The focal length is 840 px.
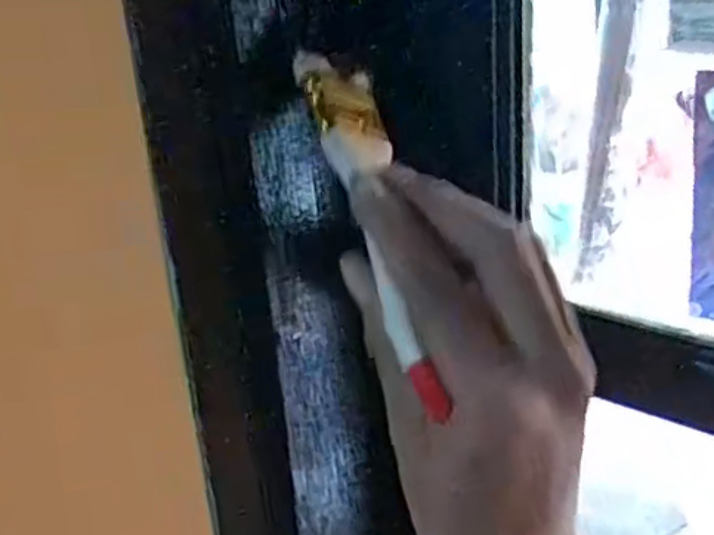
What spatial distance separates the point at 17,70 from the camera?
2.739 ft

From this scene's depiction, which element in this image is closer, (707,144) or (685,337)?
(707,144)

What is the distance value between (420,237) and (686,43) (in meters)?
0.11

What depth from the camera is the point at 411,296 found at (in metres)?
0.26

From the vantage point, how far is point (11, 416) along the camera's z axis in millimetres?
852

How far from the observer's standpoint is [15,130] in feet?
2.76

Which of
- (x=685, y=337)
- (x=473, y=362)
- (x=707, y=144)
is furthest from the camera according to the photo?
(x=685, y=337)

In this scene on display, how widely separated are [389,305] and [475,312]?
27 millimetres

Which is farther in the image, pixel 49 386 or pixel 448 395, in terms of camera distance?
pixel 49 386

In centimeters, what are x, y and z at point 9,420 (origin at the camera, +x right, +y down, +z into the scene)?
(-35.1, 15.5, 85.1)

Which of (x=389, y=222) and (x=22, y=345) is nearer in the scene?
(x=389, y=222)

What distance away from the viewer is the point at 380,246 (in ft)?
0.87

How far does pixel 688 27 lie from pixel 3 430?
777mm

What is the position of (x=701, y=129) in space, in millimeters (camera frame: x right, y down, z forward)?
(115, -46, 282)

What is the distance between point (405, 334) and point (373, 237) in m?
0.03

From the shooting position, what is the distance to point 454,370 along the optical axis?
0.811 ft

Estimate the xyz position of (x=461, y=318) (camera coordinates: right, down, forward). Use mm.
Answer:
(31, 15, 253)

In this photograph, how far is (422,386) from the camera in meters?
0.26

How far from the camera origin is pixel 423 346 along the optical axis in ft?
0.83

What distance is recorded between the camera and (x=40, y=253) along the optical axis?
0.87 meters

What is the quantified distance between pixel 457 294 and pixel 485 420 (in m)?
0.04

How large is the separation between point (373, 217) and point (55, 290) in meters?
0.70

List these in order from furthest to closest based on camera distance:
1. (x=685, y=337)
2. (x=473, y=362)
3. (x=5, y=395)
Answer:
(x=5, y=395), (x=685, y=337), (x=473, y=362)
